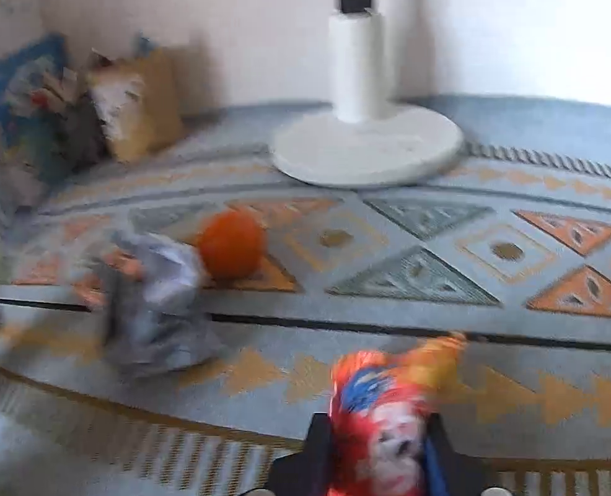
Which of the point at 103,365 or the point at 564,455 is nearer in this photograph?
the point at 564,455

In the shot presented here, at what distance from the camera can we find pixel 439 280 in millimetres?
189

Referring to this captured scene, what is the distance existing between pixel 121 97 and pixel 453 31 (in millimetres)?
342

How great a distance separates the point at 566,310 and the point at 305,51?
347mm

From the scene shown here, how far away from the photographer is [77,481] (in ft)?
0.435

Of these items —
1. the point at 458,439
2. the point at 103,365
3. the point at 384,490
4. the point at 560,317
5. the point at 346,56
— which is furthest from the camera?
the point at 346,56

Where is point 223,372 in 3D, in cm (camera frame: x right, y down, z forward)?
(-3.9, 5.6, 16.8)

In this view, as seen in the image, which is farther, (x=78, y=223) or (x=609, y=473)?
(x=78, y=223)

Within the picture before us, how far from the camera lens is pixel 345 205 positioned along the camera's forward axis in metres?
0.258

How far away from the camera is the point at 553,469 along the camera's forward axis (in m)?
0.101

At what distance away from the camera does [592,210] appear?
220 mm

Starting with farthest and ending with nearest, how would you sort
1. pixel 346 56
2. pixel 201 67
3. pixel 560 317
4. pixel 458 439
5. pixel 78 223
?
pixel 201 67, pixel 78 223, pixel 346 56, pixel 560 317, pixel 458 439

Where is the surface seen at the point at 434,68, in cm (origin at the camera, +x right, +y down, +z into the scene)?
(12.2, -19.1, 34.8)

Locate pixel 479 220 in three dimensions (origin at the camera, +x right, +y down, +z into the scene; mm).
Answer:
(109, -21, 225)

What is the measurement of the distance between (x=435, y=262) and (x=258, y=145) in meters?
0.229

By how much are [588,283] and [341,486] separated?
17.4 cm

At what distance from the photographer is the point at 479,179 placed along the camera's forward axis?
263 mm

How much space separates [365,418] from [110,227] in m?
0.290

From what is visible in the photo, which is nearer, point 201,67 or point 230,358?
point 230,358

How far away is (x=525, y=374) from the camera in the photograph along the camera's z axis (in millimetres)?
136

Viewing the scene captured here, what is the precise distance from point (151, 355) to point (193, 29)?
1.244 ft

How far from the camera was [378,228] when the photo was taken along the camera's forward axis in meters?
0.233

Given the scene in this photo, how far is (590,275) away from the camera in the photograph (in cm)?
17.2
